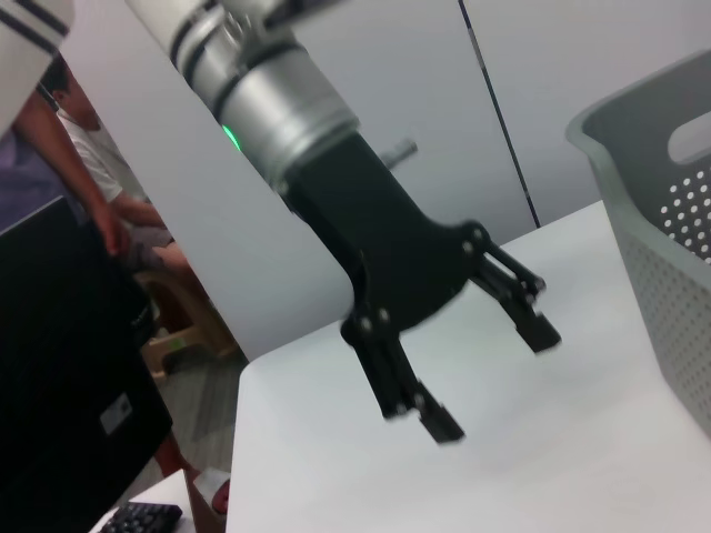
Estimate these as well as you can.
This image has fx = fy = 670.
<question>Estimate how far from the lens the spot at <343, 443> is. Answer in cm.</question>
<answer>I'd estimate 55.7 cm.</answer>
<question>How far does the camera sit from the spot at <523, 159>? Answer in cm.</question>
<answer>The depth is 73.8 cm.</answer>
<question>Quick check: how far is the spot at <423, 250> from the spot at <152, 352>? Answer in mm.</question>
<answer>Straight line: 2463 mm.</answer>
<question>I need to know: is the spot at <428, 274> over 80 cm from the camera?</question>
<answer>no</answer>
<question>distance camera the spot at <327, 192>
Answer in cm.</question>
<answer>I'd estimate 34.8 cm.</answer>
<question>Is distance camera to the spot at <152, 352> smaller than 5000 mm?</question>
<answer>yes</answer>
